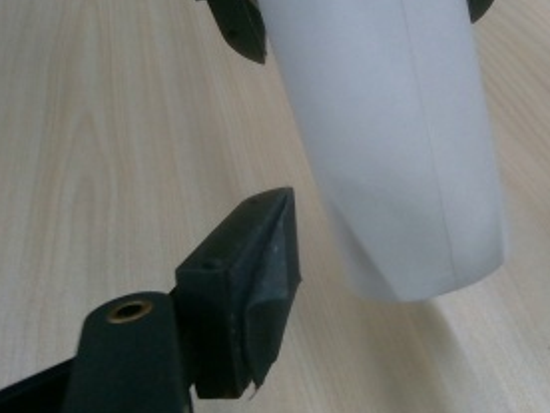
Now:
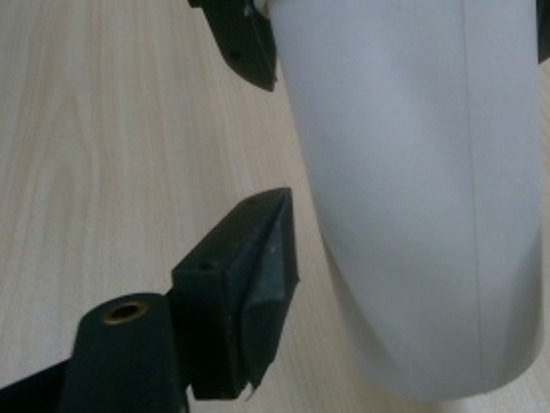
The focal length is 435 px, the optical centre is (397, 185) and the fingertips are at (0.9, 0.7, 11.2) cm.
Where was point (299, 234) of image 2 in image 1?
[302, 234]
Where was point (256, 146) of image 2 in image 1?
[257, 150]
